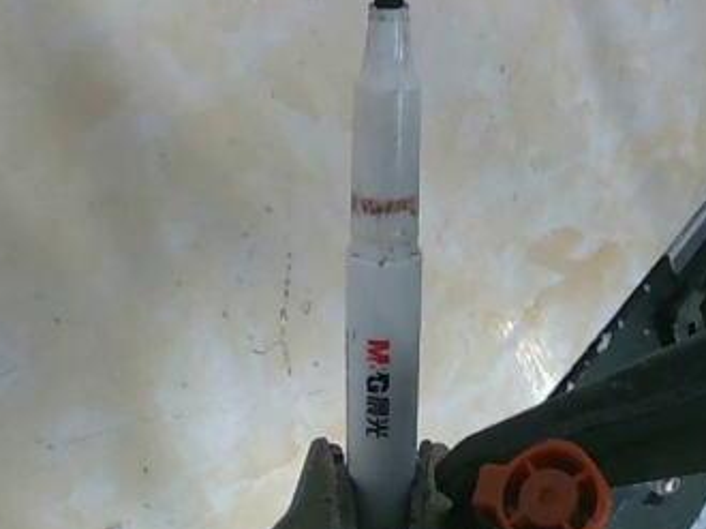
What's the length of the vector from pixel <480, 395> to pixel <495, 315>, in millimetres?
about 26 millimeters
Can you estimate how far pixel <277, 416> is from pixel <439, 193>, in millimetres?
about 81 millimeters
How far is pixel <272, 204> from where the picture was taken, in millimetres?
about 214 millimeters
